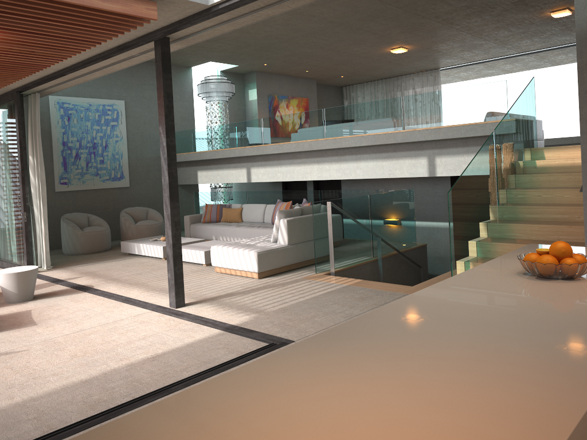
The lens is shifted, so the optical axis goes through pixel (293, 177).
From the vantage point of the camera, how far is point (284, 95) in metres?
15.3

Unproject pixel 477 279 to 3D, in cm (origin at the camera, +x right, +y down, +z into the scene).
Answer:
(84, 46, 230)

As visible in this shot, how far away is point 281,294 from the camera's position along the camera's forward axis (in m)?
5.86

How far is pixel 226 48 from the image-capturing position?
11716 mm

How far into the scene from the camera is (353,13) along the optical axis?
9512 mm

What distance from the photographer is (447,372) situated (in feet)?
4.29

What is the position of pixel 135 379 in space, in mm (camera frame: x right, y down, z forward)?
(-1146, 1467, 3676)

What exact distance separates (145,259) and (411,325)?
7.85 metres

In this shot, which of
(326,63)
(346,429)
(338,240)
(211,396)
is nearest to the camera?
(346,429)

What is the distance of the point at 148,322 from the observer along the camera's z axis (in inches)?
201

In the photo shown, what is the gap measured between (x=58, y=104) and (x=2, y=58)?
594cm

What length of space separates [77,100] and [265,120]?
14.0 feet

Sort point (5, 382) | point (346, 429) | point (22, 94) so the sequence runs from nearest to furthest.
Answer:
point (346, 429) → point (5, 382) → point (22, 94)

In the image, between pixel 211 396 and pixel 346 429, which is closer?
pixel 346 429

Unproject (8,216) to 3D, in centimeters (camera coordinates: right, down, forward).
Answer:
(-483, 66, 857)

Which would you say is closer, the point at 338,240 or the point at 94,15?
the point at 94,15

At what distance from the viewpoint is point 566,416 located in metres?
1.06

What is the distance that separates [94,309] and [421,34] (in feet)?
29.4

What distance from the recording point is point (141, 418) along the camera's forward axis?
3.76 ft

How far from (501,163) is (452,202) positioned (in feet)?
4.77

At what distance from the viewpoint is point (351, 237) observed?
750 cm

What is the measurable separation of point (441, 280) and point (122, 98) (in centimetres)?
886

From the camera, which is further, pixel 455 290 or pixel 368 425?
pixel 455 290
